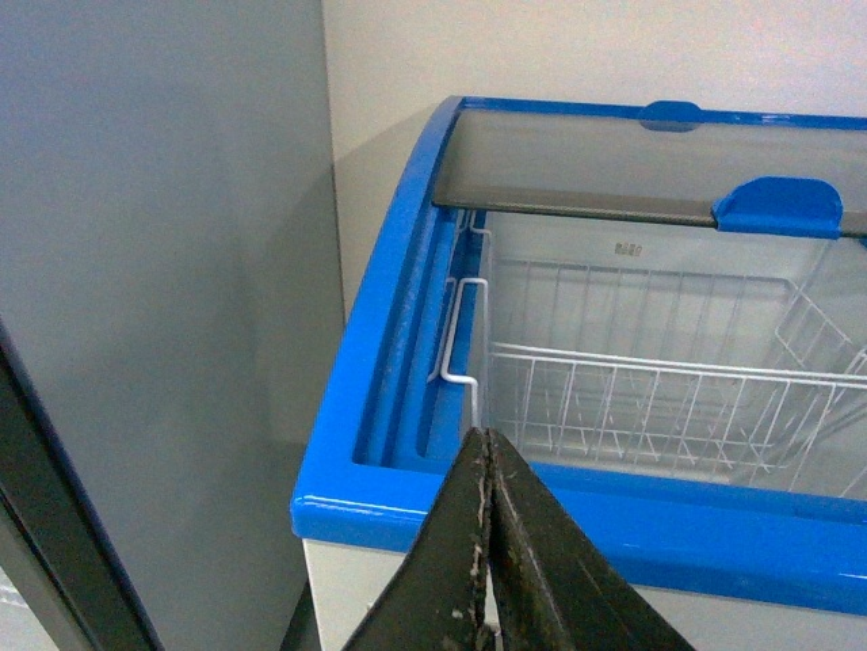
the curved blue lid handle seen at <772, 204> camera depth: 37.1 cm
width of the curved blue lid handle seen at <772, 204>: 3.8 cm
